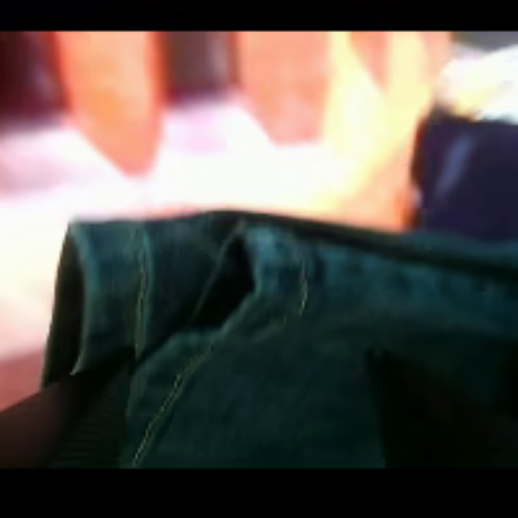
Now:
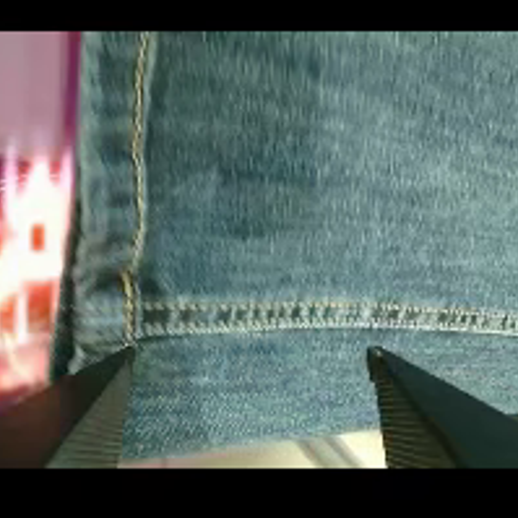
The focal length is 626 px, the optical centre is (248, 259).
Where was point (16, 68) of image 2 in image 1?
out of view
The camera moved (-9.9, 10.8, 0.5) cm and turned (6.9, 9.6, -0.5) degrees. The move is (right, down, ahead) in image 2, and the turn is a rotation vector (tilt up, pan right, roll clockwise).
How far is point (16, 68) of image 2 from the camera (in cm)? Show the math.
In image 1: out of view, so can't triangulate
Estimated depth ≈ 15.3 cm
